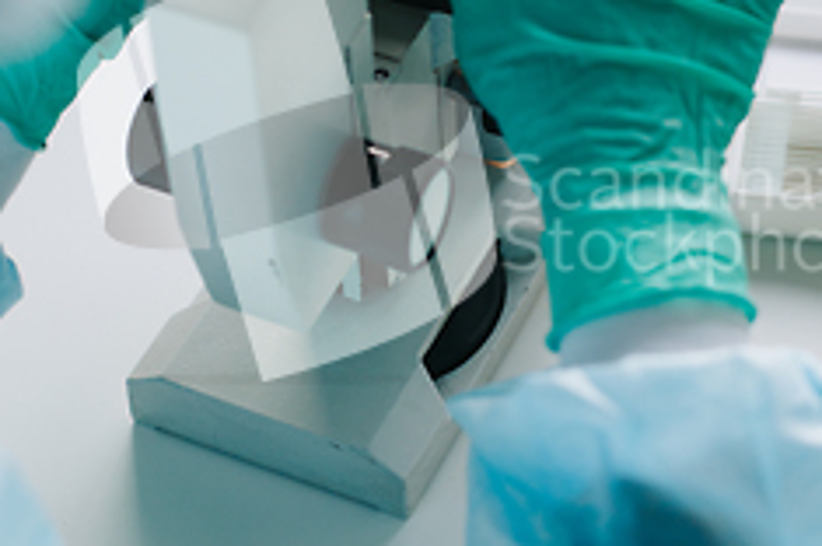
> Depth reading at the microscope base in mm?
The camera is 669 millimetres from the microscope base.
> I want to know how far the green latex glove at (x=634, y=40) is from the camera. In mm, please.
The depth is 635 millimetres.
